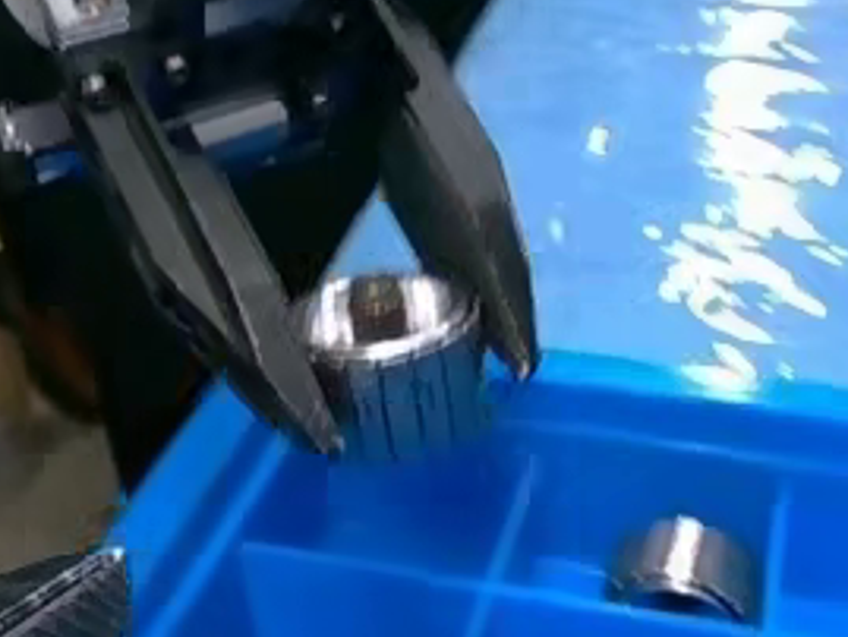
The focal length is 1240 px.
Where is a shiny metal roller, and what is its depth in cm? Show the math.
Pixel: (398, 342)
Opposite edges: (383, 275), (411, 456)
Size in the image = √((411 - 383)² + (456 - 275)²) = 183 px
True size ≈ 3.2 cm
Depth = focal length · true size / size in the image = 1240 · 3.2 / 183 = 21.7 cm
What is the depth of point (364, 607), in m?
0.248
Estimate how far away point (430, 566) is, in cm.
27.0
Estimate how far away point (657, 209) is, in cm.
43.8
